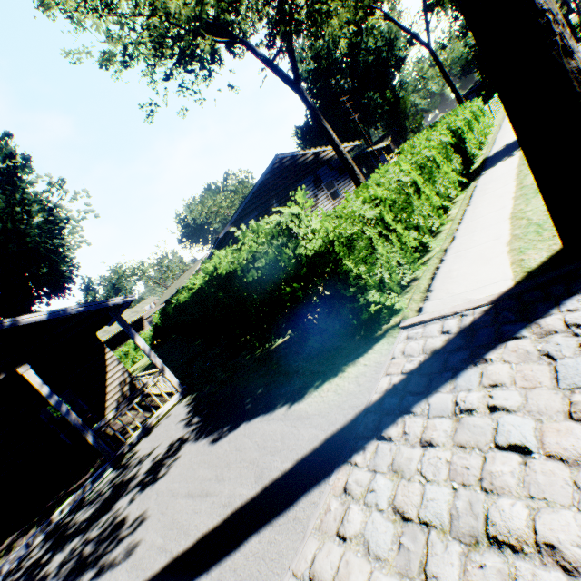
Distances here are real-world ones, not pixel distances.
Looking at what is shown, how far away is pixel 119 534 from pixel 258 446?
2.95 m

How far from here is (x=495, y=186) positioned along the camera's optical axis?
8242 mm

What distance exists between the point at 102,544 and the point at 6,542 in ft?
18.5

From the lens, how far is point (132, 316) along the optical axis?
140 ft

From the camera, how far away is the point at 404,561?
86.3 inches

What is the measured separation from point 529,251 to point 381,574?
4.72 m

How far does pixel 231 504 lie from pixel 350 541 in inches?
79.3

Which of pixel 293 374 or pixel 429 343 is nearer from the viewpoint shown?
pixel 429 343

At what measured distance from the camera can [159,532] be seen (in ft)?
14.3

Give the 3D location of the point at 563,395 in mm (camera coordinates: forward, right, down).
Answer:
(2494, 2342, 900)

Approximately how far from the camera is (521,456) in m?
2.28

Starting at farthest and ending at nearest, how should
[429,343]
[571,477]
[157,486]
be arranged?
[157,486] > [429,343] > [571,477]

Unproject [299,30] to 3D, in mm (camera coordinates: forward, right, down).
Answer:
(14508, 431, -12989)

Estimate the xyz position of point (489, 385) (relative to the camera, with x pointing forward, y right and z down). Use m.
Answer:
(3.00, 2.06, 0.98)

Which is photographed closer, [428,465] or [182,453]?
[428,465]

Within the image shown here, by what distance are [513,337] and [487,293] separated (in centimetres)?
110

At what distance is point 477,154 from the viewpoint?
42.7 feet

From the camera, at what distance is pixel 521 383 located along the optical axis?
9.19 feet

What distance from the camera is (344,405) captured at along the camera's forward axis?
425 centimetres

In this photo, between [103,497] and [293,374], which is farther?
[103,497]

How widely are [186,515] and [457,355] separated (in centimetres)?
449

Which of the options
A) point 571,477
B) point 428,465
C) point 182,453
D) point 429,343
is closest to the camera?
point 571,477

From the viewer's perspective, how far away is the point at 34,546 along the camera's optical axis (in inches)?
264
